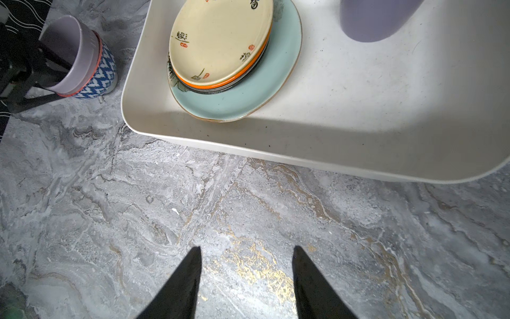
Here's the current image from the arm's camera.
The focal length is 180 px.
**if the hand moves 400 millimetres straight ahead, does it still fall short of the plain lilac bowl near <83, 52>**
no

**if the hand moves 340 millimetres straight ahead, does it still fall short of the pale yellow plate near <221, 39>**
no

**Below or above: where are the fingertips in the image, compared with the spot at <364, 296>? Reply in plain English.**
The fingertips appear above the spot at <364, 296> in the image.

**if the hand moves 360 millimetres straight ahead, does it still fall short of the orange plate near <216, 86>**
no

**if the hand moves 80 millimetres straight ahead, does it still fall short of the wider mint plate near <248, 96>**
yes

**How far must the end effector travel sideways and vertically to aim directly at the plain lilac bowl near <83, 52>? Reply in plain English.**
The lateral and vertical move bringing the gripper in line with the plain lilac bowl near <83, 52> is 244 millimetres left and 96 millimetres up.

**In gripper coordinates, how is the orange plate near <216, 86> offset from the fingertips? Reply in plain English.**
The TCP reaches the orange plate near <216, 86> after a tool-frame translation of 34 millimetres left, 59 millimetres up and 173 millimetres forward.

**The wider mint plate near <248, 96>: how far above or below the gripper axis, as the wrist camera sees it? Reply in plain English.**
For the arm to point straight at the wider mint plate near <248, 96>, its up/down shift in the gripper's own frame is 47 millimetres up.

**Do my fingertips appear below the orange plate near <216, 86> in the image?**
Yes.

